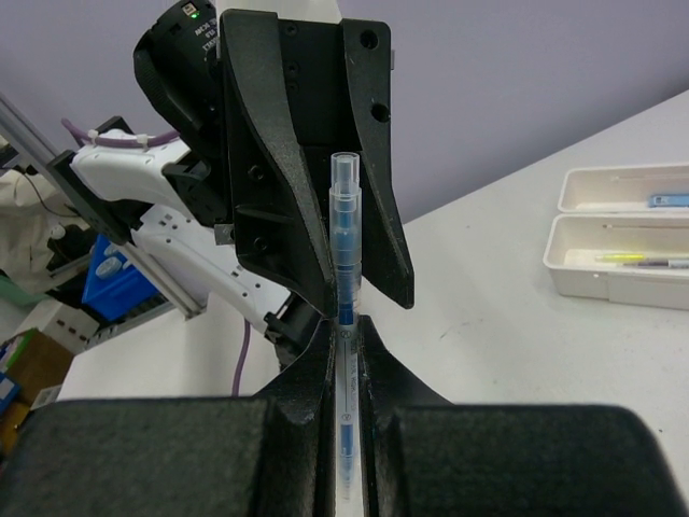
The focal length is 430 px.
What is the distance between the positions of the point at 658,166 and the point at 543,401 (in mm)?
345

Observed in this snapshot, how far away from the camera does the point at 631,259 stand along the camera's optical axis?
527 millimetres

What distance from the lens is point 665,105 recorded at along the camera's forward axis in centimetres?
71.5

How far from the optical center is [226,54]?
153mm

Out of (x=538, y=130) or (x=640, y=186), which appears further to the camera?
(x=538, y=130)

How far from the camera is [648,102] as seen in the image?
76.7 centimetres

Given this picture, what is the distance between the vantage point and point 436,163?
761mm

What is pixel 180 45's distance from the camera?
224mm

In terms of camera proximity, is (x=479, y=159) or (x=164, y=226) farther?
(x=479, y=159)

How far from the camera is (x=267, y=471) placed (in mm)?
39

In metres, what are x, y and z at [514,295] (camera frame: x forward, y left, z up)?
(0.571, -0.217, -0.041)

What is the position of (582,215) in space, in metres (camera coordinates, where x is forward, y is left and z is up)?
(0.535, -0.293, 0.063)

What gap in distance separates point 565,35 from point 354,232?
0.731 metres

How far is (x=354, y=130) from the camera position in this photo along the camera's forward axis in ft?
0.528

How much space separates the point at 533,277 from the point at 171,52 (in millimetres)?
511

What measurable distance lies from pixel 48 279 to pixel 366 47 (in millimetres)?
1597

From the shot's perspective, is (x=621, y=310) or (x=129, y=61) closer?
(x=621, y=310)

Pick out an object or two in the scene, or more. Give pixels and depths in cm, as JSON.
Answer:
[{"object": "pen", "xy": [345, 242], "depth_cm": 12.3}]
